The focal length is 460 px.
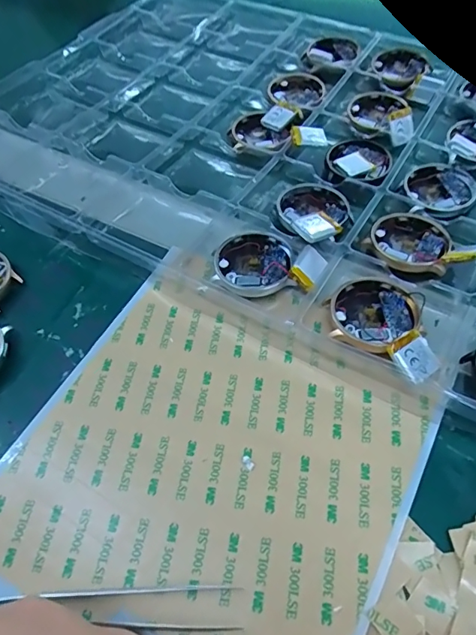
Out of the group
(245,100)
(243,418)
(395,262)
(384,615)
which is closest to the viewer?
(384,615)

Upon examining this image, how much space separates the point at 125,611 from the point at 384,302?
0.181m

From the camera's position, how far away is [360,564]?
0.602ft

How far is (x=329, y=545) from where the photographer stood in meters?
0.188

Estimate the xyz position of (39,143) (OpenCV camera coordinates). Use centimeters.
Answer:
(-13.4, -11.7, 31.1)

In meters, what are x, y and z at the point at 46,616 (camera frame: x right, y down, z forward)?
(-0.057, 0.088, 0.136)

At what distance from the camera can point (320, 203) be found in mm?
299

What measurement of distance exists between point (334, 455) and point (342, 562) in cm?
4.3

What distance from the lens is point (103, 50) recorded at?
409 millimetres

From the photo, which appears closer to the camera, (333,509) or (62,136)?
(333,509)

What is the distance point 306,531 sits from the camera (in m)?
0.191

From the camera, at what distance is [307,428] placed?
21.4 cm

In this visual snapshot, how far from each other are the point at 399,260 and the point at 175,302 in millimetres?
127

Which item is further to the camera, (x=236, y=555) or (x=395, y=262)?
(x=395, y=262)

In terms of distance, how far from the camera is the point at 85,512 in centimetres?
20.0

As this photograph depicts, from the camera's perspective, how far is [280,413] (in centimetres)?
22.0

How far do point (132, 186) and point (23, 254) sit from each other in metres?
0.081

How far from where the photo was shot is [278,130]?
33.1 centimetres

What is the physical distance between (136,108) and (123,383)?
24.5 cm

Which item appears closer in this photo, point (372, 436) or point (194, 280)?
point (372, 436)

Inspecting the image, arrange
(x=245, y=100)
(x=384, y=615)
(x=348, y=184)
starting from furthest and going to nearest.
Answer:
1. (x=245, y=100)
2. (x=348, y=184)
3. (x=384, y=615)

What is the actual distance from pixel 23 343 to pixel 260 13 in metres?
0.388

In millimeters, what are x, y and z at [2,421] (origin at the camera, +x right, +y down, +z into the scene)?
(-115, 51, 226)
